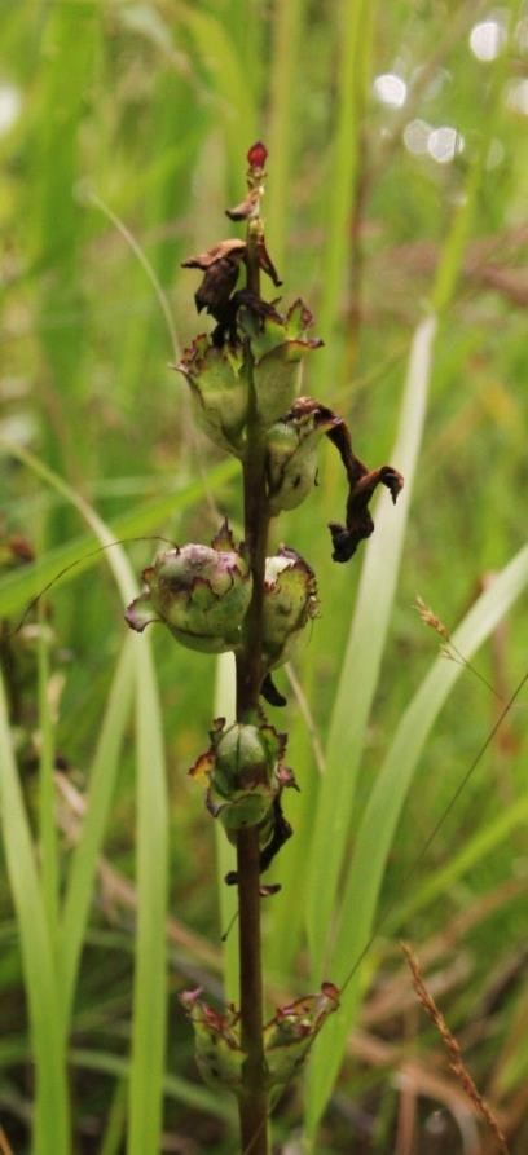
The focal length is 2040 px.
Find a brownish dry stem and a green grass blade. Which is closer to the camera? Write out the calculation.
Brownish dry stem: pixel (250, 838), depth ≈ 21.9 cm
Green grass blade: pixel (364, 658), depth ≈ 26.9 cm
Depths: 21.9 < 26.9
Answer: brownish dry stem
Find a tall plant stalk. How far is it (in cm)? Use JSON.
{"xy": [251, 624], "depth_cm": 21.6}
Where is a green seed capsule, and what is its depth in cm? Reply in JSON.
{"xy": [197, 594], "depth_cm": 20.6}
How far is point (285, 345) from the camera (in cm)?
20.7
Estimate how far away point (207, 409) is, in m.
0.21
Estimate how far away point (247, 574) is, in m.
0.21
